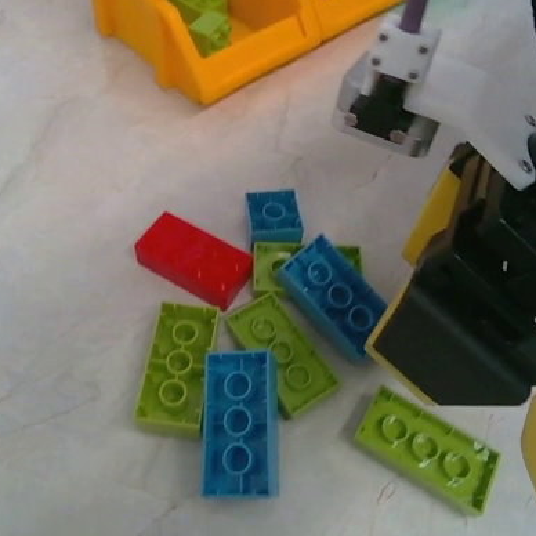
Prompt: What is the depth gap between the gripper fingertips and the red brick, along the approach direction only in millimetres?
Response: 203

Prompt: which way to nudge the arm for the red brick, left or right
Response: left

